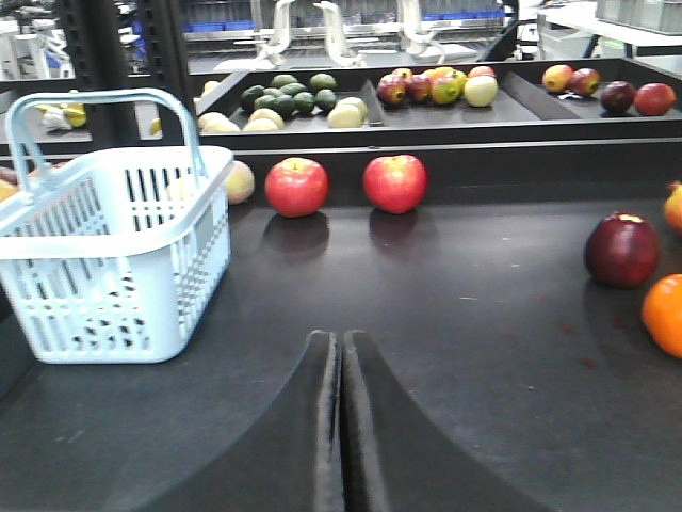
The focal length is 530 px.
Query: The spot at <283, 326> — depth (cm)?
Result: I'd estimate 58.5cm.
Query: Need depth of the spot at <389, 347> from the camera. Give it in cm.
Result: Depth: 54.3cm.
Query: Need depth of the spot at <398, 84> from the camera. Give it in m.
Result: Close to 1.466m.
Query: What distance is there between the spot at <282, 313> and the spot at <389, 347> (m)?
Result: That's roughly 0.136m.
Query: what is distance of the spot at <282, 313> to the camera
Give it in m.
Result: 0.609m or so.
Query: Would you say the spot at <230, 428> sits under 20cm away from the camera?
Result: No
